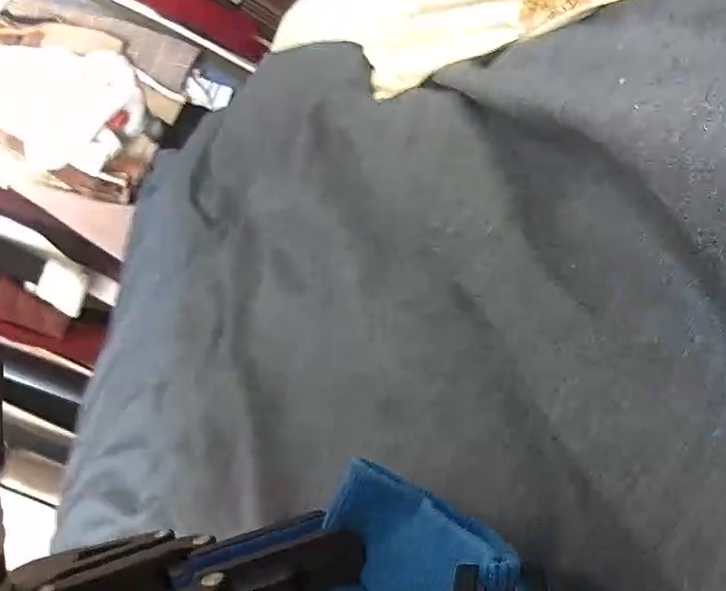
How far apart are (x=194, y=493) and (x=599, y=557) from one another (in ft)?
1.005

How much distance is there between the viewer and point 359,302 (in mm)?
243

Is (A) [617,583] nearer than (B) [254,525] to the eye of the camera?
Yes

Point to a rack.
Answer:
(35, 170)

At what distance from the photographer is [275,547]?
134 millimetres

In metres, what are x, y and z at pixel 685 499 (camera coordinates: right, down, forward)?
(0.061, 0.037, 0.087)

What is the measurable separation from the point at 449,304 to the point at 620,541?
100mm

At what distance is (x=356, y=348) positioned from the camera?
0.768ft

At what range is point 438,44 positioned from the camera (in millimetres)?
249

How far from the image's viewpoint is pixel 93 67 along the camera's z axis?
1021 mm

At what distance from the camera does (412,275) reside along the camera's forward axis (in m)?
0.208

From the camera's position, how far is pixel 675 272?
0.098 m

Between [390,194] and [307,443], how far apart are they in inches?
4.41

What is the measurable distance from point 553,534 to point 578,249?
7.1 centimetres

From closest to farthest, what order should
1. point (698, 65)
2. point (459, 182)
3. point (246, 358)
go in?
point (698, 65), point (459, 182), point (246, 358)

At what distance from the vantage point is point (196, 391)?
42.4 centimetres

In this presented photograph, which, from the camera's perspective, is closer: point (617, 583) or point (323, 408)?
point (617, 583)

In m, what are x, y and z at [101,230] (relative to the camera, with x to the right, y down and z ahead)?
(-0.629, -0.185, 1.219)
